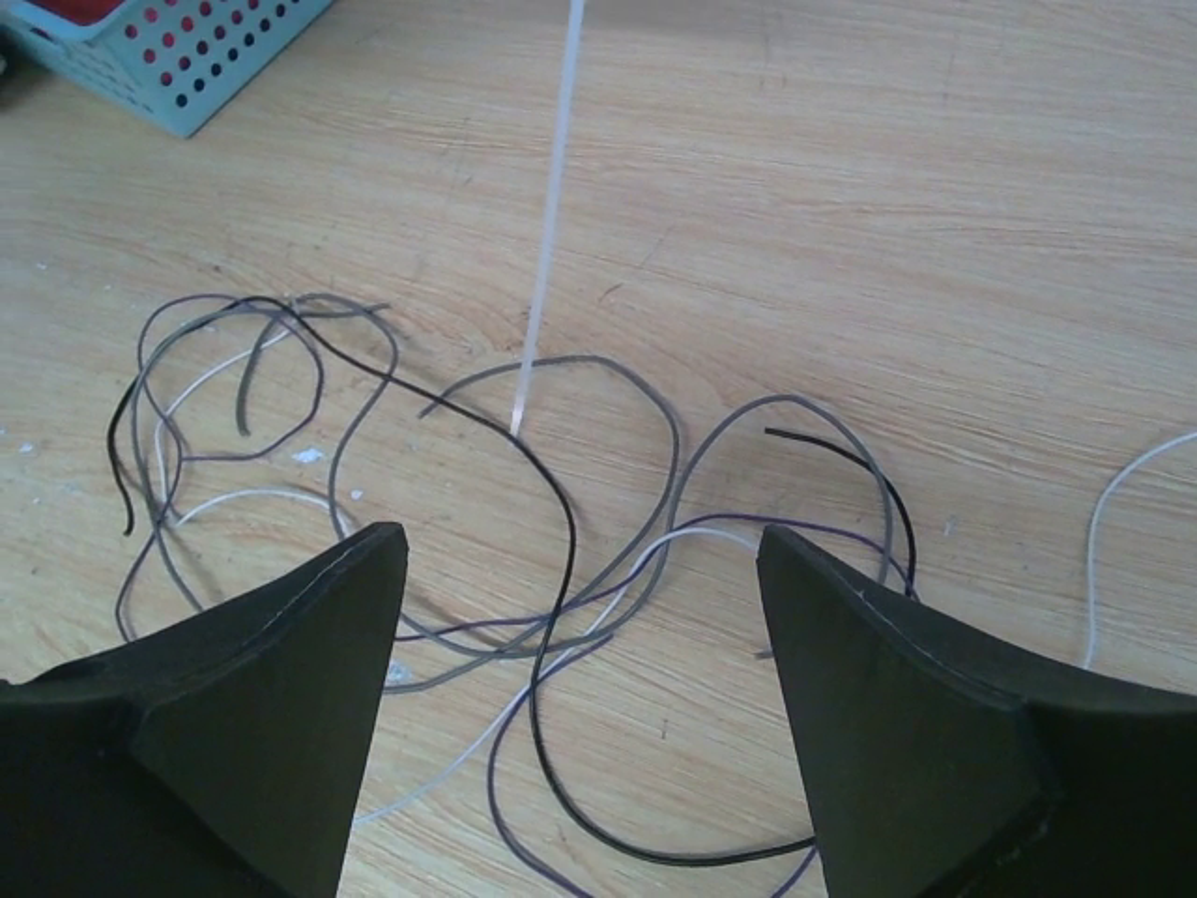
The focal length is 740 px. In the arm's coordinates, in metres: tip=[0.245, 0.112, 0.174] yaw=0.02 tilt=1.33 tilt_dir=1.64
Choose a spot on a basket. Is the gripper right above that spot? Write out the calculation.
Basket: at (173, 60)
Spot straight below the gripper: (658, 673)
Offset right in the image: about -0.268 m
Offset up in the image: about 0.343 m
Image right, in the arm's axes = (cos(yaw), sin(yaw)) = (cos(0.02), sin(0.02)) = (1.000, 0.020)
Image up, in the arm's axes = (-sin(yaw), cos(yaw)) = (-0.020, 1.000)
Move = offset right * image right + offset up * image up = -0.268 * (1.000, 0.020) + 0.343 * (-0.020, 1.000) = (-0.275, 0.338) m
Goal = tip + move = (0.245, 0.112) + (-0.275, 0.338) = (-0.030, 0.450) m
Distance to move = sqrt((-0.275)^2 + 0.338^2) = 0.436 m
Lined up (within 0.02 m)? 0.436 >= 0.02, so no
